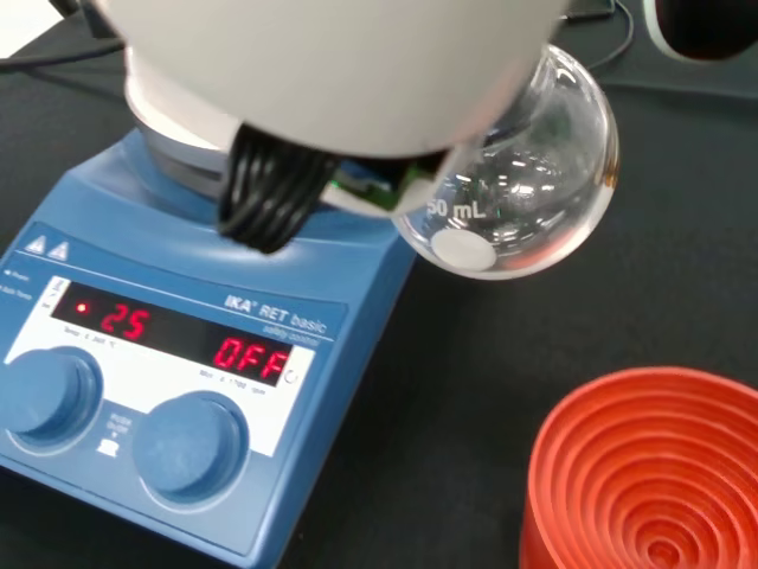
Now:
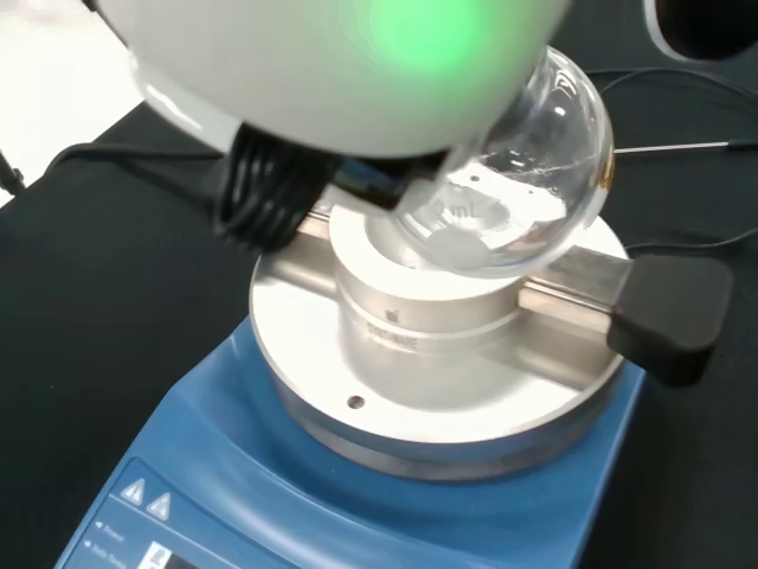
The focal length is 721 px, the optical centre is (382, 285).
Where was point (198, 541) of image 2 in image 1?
[93, 270]
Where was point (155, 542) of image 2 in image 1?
[56, 276]
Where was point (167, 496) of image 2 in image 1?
[65, 244]
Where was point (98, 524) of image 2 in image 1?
[7, 272]
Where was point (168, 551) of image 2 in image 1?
[67, 280]
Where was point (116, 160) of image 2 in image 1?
[26, 70]
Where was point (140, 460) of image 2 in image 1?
[42, 223]
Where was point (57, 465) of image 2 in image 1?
out of view
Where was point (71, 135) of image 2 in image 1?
out of view
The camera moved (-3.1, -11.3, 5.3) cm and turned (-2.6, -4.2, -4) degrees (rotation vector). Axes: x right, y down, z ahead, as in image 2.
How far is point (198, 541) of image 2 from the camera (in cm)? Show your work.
Same point in image 1: (93, 270)
Lens distortion: small
With the camera's turn undone = (93, 270) rotated by (2.6, 4.2, 4) degrees = (155, 220)
Disparity in y = 220 − 541 = -321 px
Pixels from centre = 220 − 285 = -65 px
Depth = (focal length × move down − pixels from centre × move ahead) / disparity = (721 × (-11.3) − (-65) × 5.3) / (-321) = (-8147.3 − (-344.5)) / (-321) = -7802.8 / (-321) = 24.3 cm
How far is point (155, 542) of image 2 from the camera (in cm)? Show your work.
Same point in image 1: (56, 276)
Lens distortion: small
With the camera's turn undone = (56, 276) rotated by (2.6, 4.2, 4) degrees = (120, 224)
Disparity in y = 224 − 542 = -318 px
Pixels from centre = 224 − 285 = -61 px
Depth = (focal length × move down − pixels from centre × move ahead) / disparity = (721 × (-11.3) − (-61) × 5.3) / (-318) = (-8147.3 − (-323.3)) / (-318) = -7824 / (-318) = 24.6 cm
